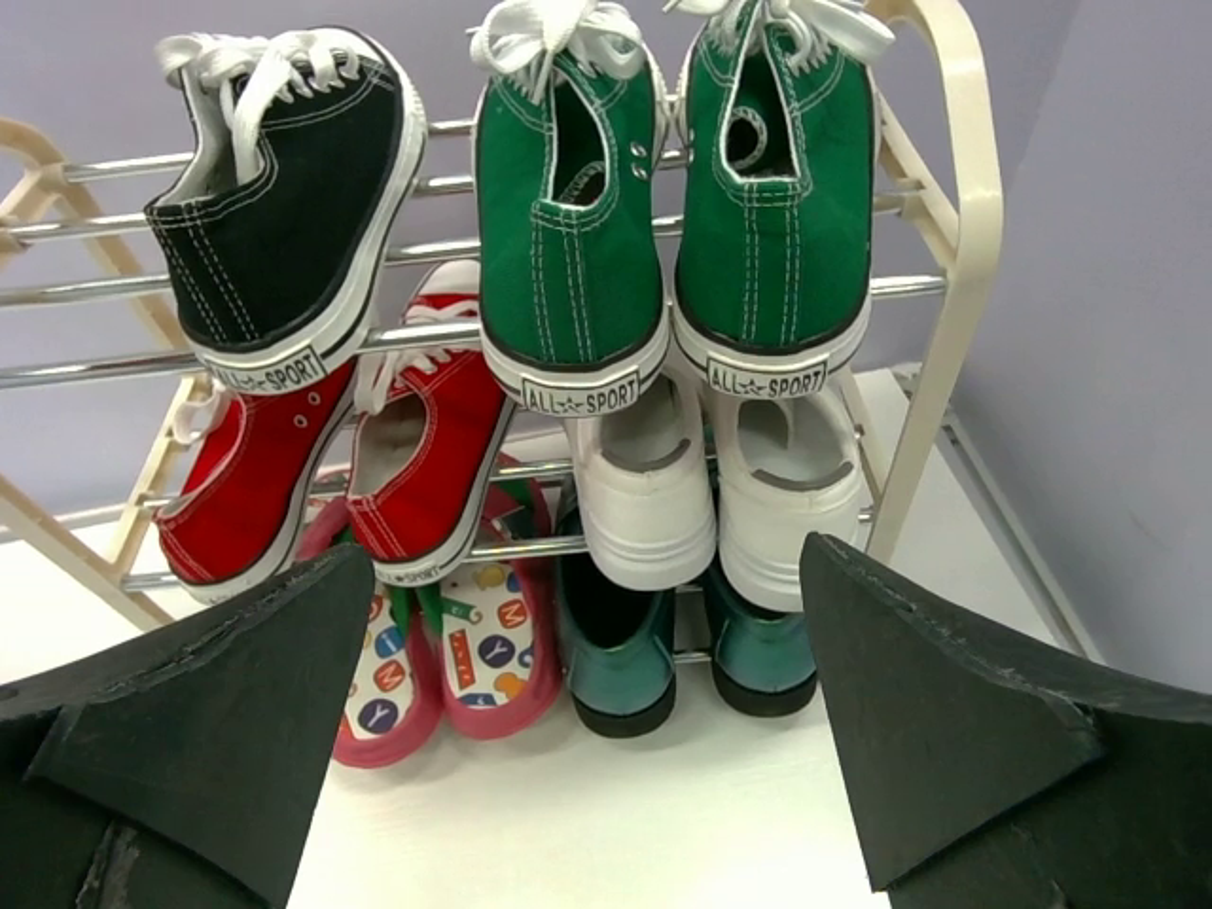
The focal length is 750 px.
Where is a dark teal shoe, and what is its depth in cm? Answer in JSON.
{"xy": [616, 633], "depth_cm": 44.4}
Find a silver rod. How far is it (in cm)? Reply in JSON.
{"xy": [919, 285], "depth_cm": 28.7}
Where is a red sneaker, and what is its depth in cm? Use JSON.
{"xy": [430, 430], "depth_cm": 39.4}
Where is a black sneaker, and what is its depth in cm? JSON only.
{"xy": [271, 226], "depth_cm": 25.1}
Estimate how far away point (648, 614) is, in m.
0.453
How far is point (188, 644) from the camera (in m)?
0.092
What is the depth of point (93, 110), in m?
0.457
